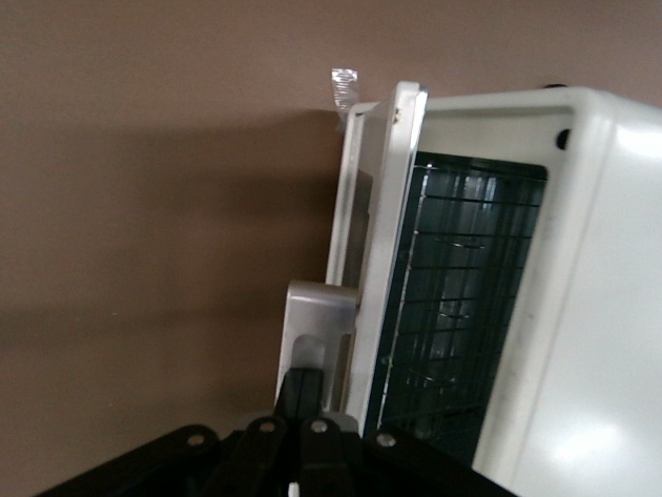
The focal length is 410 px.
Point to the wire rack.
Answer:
(456, 301)

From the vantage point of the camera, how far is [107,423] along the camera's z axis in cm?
29.8

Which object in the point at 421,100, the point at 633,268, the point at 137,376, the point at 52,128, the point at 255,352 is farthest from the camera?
the point at 255,352

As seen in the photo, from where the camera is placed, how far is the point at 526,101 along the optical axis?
0.151 metres

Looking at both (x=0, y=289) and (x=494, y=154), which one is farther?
(x=0, y=289)

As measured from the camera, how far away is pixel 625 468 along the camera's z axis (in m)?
0.209

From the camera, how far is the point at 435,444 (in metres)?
0.372

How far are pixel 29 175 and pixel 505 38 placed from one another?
15.17 inches

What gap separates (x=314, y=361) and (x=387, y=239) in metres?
0.054

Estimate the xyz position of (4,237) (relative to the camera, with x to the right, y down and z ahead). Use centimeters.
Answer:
(-19.6, -0.6, 24.2)

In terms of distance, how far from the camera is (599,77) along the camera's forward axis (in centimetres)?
41.8

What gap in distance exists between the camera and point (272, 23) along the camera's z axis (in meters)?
0.275

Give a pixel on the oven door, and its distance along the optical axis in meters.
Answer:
(385, 206), 0.148 meters

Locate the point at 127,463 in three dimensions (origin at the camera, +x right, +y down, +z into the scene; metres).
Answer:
(-0.046, 0.049, 0.091)

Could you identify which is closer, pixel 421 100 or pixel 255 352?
pixel 421 100

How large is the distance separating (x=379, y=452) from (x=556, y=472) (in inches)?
5.19

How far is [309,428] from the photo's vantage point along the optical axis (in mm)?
106

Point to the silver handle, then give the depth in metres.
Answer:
[314,323], 0.155 metres

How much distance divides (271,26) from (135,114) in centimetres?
10.8

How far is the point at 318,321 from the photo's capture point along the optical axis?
6.11 inches
